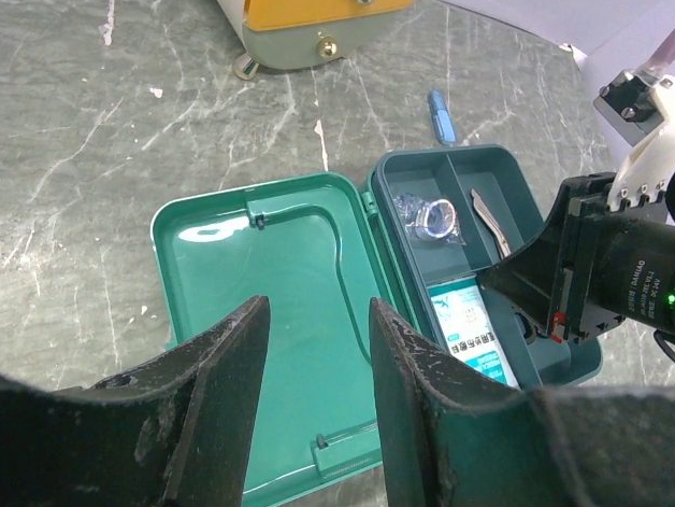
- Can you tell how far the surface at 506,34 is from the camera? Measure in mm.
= 760
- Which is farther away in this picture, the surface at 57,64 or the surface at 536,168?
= surface at 536,168
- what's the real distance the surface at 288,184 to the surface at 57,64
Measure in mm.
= 261
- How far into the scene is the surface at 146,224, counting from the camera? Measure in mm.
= 375
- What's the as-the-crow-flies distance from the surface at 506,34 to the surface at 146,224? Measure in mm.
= 717
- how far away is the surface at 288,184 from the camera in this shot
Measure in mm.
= 329
